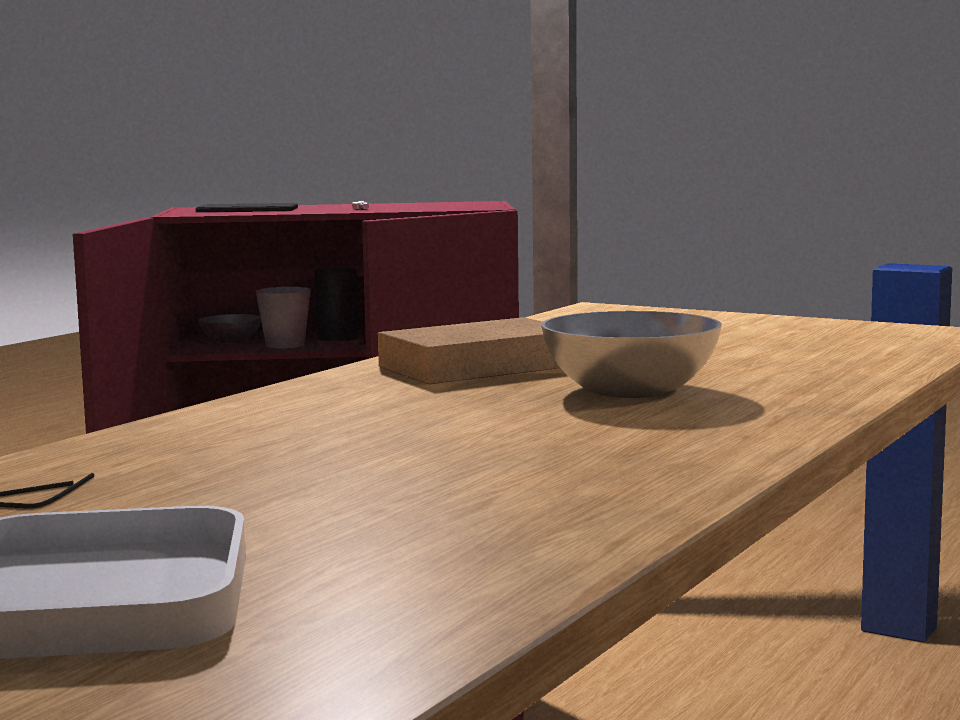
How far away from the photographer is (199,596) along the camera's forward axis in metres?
0.638

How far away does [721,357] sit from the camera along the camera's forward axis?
1336 millimetres

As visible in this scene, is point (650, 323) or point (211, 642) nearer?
point (211, 642)

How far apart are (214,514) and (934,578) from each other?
219.0 cm

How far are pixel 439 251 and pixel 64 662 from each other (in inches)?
58.35

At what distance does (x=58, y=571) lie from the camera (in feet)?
2.411

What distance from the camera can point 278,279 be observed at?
7.743 ft

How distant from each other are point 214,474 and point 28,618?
0.316 metres

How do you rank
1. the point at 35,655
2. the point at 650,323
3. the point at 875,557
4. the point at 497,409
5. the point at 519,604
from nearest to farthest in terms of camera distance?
the point at 35,655
the point at 519,604
the point at 497,409
the point at 650,323
the point at 875,557

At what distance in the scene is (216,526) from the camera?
77.9 cm

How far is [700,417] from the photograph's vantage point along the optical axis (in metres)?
1.083

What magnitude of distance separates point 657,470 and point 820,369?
394 millimetres

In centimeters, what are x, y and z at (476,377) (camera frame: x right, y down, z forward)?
(-0.3, 1.5, 125.1)

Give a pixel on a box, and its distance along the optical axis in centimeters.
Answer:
(466,350), 124.2 centimeters

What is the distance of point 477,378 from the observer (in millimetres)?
1253

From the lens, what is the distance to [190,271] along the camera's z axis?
234.9 centimetres

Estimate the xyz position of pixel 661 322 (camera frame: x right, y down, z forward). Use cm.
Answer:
(15.9, -3.3, 124.3)

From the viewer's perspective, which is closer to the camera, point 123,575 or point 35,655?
point 35,655
